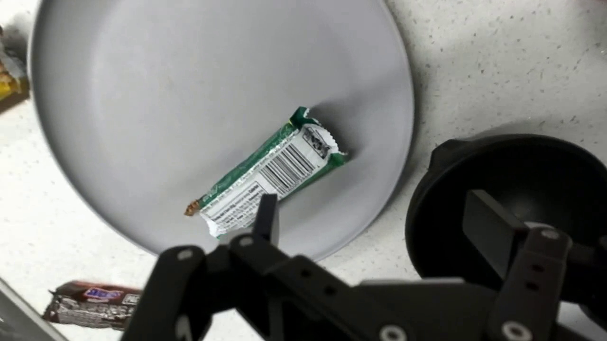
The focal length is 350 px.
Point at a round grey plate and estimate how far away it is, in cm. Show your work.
Pixel: (171, 79)
Edge pixels: (43, 129), (411, 129)
Size in the image = 411 - 43 = 368 px
True size: about 26.4 cm
Depth = focal length * true size / size in the image = 350 * 26.4 / 368 = 25.1 cm
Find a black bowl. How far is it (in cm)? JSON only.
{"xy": [540, 174], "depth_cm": 22.3}
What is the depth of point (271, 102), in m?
0.25
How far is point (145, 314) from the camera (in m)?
0.08
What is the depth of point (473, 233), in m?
0.15
